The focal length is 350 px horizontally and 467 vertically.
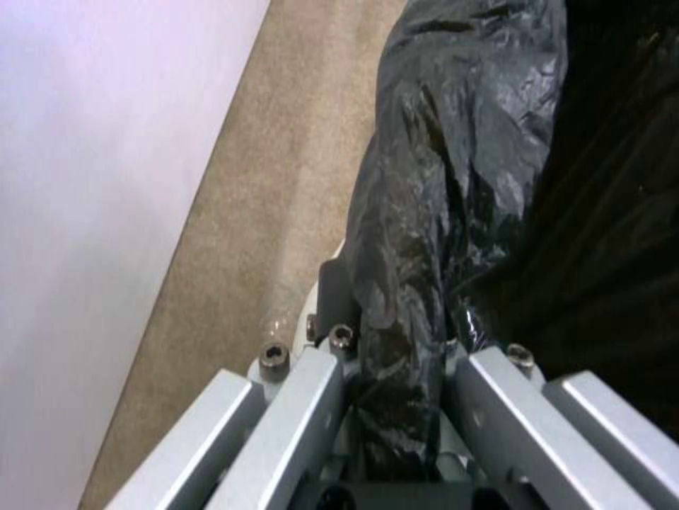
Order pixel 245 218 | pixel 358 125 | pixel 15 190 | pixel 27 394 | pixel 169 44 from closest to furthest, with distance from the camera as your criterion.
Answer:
pixel 15 190, pixel 27 394, pixel 169 44, pixel 245 218, pixel 358 125

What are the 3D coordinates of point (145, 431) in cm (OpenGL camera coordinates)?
(-22.3, -15.2, -39.3)

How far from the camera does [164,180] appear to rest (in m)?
0.430

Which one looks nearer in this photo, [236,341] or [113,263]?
[113,263]

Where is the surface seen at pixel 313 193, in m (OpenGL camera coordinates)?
(-0.042, 0.077, -0.579)

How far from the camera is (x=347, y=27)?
810mm

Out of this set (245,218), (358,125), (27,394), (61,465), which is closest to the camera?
(27,394)

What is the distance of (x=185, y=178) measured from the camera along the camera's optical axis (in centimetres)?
48.7

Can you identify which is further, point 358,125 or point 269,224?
point 358,125

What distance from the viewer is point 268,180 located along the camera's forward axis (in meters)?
0.576

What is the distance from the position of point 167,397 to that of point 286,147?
1.170 ft

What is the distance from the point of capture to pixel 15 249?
0.240 meters

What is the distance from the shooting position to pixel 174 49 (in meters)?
0.413

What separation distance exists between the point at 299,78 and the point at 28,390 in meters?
0.578

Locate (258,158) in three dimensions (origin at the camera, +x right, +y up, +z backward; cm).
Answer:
(-13.8, 12.4, -59.4)

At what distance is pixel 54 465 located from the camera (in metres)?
0.306

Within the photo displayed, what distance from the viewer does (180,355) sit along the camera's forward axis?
435 millimetres

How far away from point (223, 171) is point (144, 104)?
20.4cm

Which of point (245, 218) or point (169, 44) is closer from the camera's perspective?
point (169, 44)

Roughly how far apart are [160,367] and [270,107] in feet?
1.305

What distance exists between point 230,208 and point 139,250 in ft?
0.537

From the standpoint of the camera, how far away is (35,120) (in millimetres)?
243

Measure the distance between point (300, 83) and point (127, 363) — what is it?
0.492 metres
